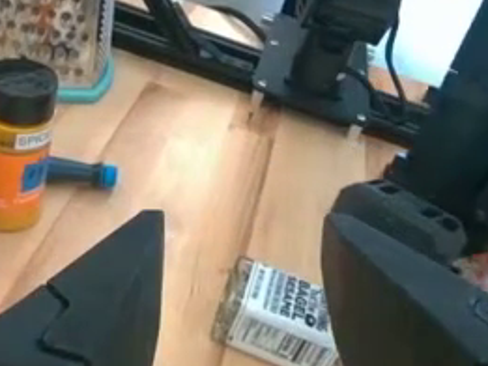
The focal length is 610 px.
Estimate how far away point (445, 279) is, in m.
0.078
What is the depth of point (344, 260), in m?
0.093
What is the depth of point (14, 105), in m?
0.354
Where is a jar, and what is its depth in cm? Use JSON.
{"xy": [281, 310], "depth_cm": 35.9}
